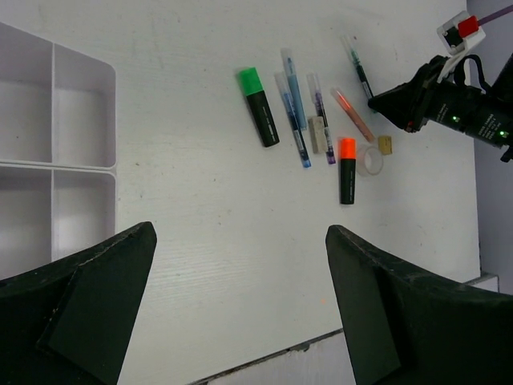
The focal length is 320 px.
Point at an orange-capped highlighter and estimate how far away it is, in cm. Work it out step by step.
Pixel: (346, 143)
Opposite edges: (347, 138), (347, 204)
Size in pixels = 204 - 138 = 66 px
Actual size: about 10.5 cm
Depth = focal length * actual size / size in pixels = 320 * 10.5 / 66 = 50.9 cm
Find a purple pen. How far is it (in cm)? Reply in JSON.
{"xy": [314, 86], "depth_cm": 48.4}
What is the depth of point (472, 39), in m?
0.386
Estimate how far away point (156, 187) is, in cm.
36.3
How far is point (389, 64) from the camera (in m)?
0.577
